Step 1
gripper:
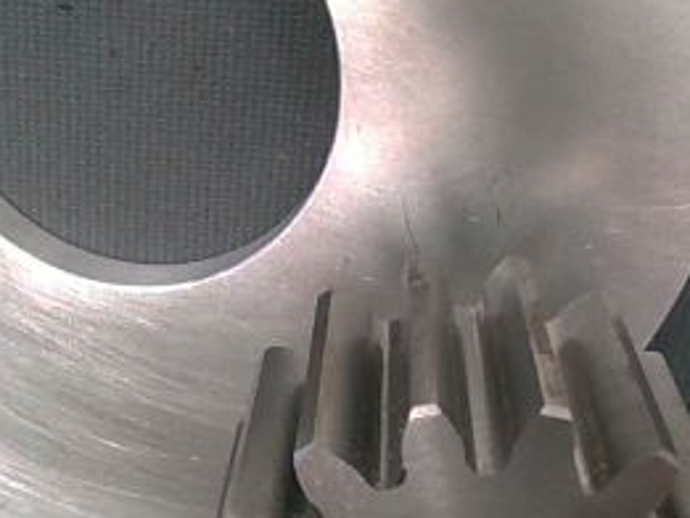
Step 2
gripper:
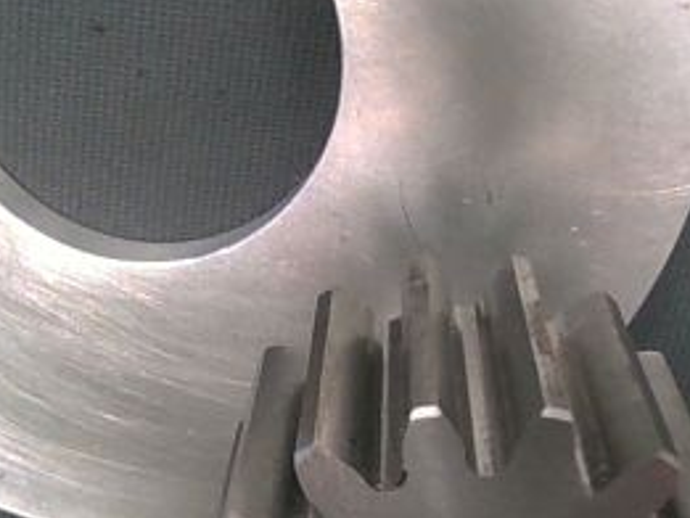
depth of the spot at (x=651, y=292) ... 0.133 metres
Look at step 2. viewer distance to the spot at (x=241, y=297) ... 0.131 metres
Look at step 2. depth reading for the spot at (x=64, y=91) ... 0.129 metres
